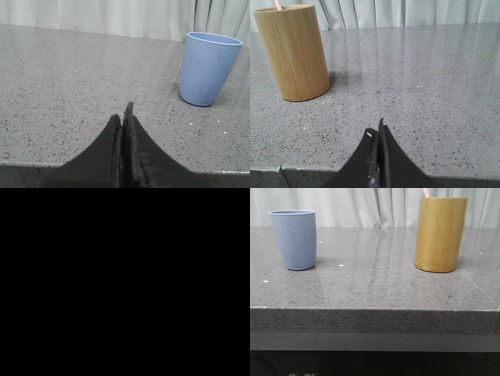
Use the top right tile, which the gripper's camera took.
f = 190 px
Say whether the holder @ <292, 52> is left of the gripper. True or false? true
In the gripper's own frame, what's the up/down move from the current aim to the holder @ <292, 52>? up by 26 mm
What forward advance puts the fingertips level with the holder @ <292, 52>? about 164 mm
